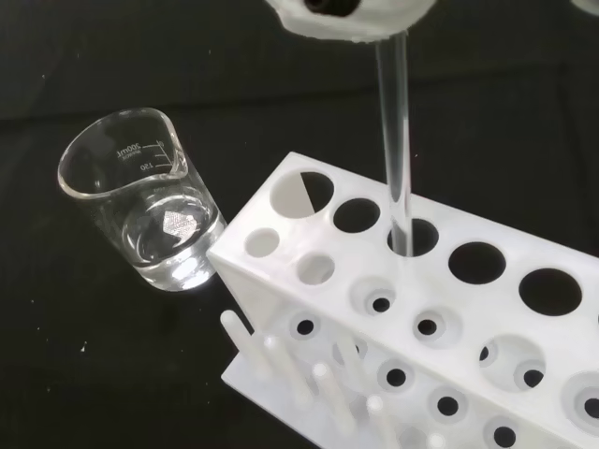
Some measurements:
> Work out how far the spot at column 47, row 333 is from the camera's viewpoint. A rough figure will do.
about 0.38 meters
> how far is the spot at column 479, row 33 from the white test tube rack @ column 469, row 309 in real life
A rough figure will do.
about 0.31 meters
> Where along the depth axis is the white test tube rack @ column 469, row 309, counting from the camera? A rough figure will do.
about 0.22 meters
